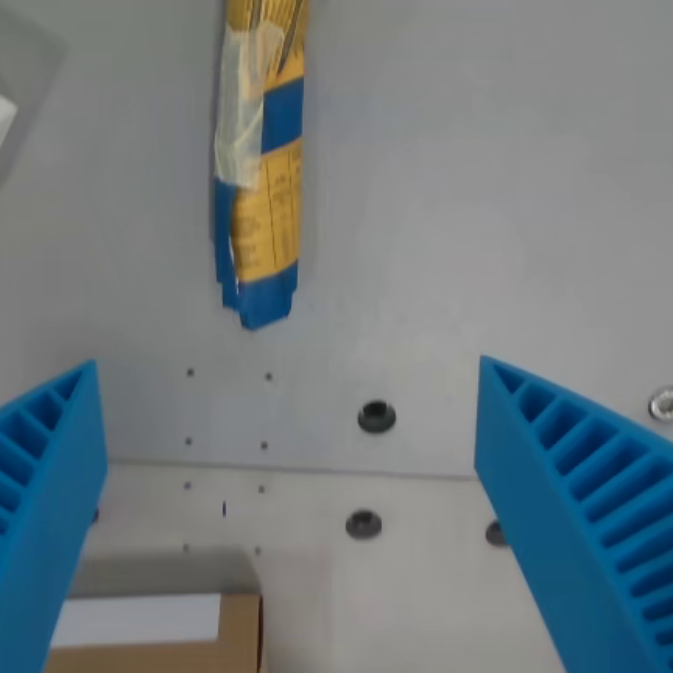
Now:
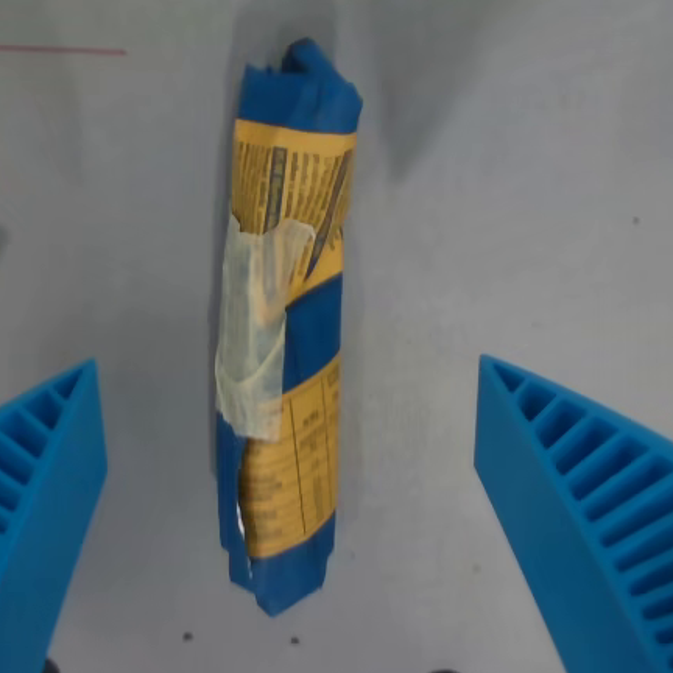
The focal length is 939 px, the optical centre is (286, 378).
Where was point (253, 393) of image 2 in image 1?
[240, 151]
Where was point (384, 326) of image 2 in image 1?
[334, 123]
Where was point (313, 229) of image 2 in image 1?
[283, 32]
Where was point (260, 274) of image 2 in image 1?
[247, 62]
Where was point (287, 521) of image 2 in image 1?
[263, 255]
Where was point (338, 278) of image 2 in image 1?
[301, 79]
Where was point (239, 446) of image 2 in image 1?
[230, 194]
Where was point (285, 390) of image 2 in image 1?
[263, 152]
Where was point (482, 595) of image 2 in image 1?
[405, 340]
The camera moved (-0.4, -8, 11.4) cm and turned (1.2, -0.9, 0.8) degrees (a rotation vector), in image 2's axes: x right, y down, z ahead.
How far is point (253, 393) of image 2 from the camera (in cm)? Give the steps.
Same point in image 1: (240, 151)
Lens distortion: small
Without the rotation = (240, 151) rotated by (-1.2, 0.9, -0.8) degrees = (252, 172)
Parallax in y = 172 - 393 = -221 px
Pixels from centre = 172 - 378 = -206 px
Depth = (focal length * move down - pixels from centre * move ahead) / parallax = (939 * (-8) - (-206) * 11.4) / (-221) = (-7512 - (-2348.4)) / (-221) = -5163.6 / (-221) = 23.4 cm
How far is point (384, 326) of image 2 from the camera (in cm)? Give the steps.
Same point in image 1: (334, 123)
Lens distortion: small
Without the rotation = (334, 123) rotated by (-1.2, 0.9, -0.8) degrees = (345, 143)
Parallax in y = 143 - 326 = -183 px
Pixels from centre = 143 - 378 = -235 px
Depth = (focal length * move down - pixels from centre * move ahead) / parallax = (939 * (-8) - (-235) * 11.4) / (-183) = (-7512 - (-2679)) / (-183) = -4833 / (-183) = 26.4 cm
